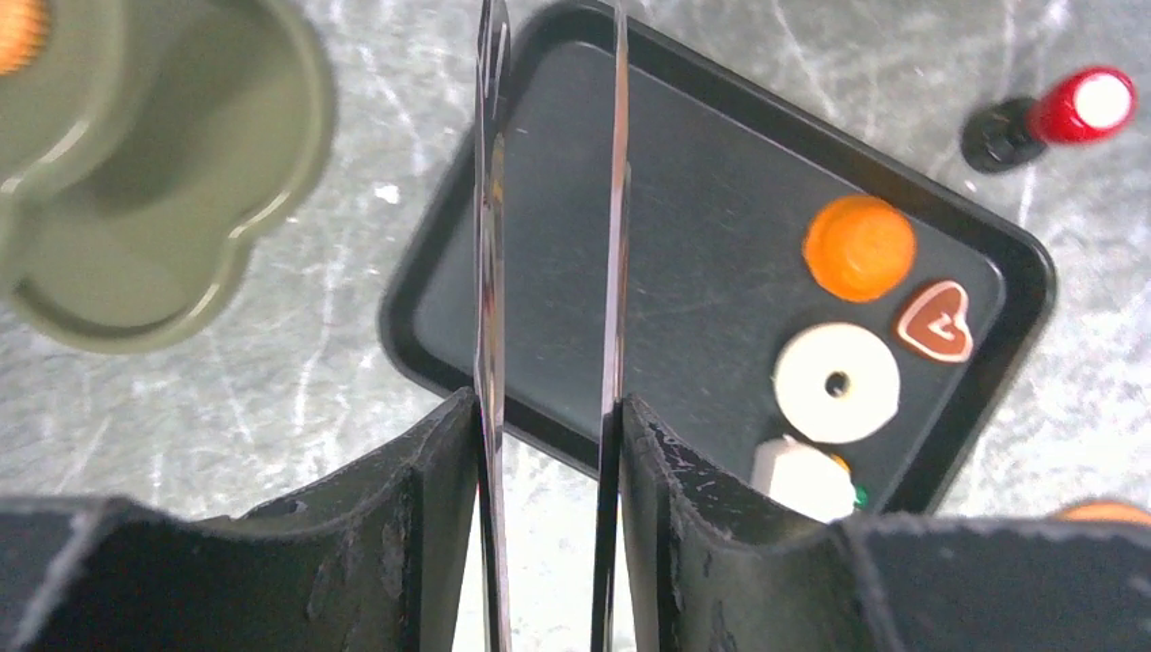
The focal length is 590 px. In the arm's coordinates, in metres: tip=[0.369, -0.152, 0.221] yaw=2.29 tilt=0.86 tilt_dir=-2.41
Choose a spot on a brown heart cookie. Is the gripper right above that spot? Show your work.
Brown heart cookie: at (933, 332)
Where the gripper would land: (572, 347)
Gap right in the image: about 0.215 m
Gap up in the image: about 0.012 m
Image right, in the arm's axes = (cos(yaw), sin(yaw)) = (cos(2.29), sin(2.29)) = (-0.659, 0.752)
Image up, in the arm's axes = (-sin(yaw), cos(yaw)) = (-0.752, -0.659)
Move = gap right * image right + gap up * image up = 0.215 * (-0.659, 0.752) + 0.012 * (-0.752, -0.659) = (-0.151, 0.154) m
Target = tip + move = (0.369, -0.152) + (-0.151, 0.154) = (0.218, 0.002) m
Length of the move = sqrt((-0.151)^2 + 0.154^2) = 0.216 m
Lined up (within 0.02 m)? 0.216 >= 0.02, so no
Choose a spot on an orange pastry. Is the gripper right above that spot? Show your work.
Orange pastry: at (861, 237)
Where the gripper would land: (572, 347)
Gap right in the image: about 0.164 m
Gap up in the image: about 0.065 m
Image right, in the arm's axes = (cos(yaw), sin(yaw)) = (cos(2.29), sin(2.29)) = (-0.659, 0.752)
Image up, in the arm's axes = (-sin(yaw), cos(yaw)) = (-0.752, -0.659)
Move = gap right * image right + gap up * image up = 0.164 * (-0.659, 0.752) + 0.065 * (-0.752, -0.659) = (-0.157, 0.080) m
Target = tip + move = (0.369, -0.152) + (-0.157, 0.080) = (0.212, -0.072) m
Length of the move = sqrt((-0.157)^2 + 0.080^2) = 0.176 m
Lined up (within 0.02 m)? 0.176 >= 0.02, so no
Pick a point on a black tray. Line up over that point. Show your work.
Black tray: at (741, 163)
Where the gripper would land: (572, 347)
Gap right in the image: about 0.102 m
Gap up in the image: about 0.112 m
Image right, in the arm's axes = (cos(yaw), sin(yaw)) = (cos(2.29), sin(2.29)) = (-0.659, 0.752)
Image up, in the arm's axes = (-sin(yaw), cos(yaw)) = (-0.752, -0.659)
Move = gap right * image right + gap up * image up = 0.102 * (-0.659, 0.752) + 0.112 * (-0.752, -0.659) = (-0.151, 0.003) m
Target = tip + move = (0.369, -0.152) + (-0.151, 0.003) = (0.218, -0.149) m
Length of the move = sqrt((-0.151)^2 + 0.003^2) = 0.151 m
Lined up already (within 0.02 m)? 0.151 >= 0.02, so no
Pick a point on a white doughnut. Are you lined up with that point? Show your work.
White doughnut: at (836, 370)
Where the gripper would land: (572, 347)
Gap right in the image: about 0.152 m
Gap up in the image: about -0.010 m
Image right, in the arm's axes = (cos(yaw), sin(yaw)) = (cos(2.29), sin(2.29)) = (-0.659, 0.752)
Image up, in the arm's axes = (-sin(yaw), cos(yaw)) = (-0.752, -0.659)
Move = gap right * image right + gap up * image up = 0.152 * (-0.659, 0.752) + (-0.010) * (-0.752, -0.659) = (-0.093, 0.121) m
Target = tip + move = (0.369, -0.152) + (-0.093, 0.121) = (0.276, -0.031) m
Length of the move = sqrt((-0.093)^2 + 0.121^2) = 0.153 m
Lined up (within 0.02 m)? 0.153 >= 0.02, so no
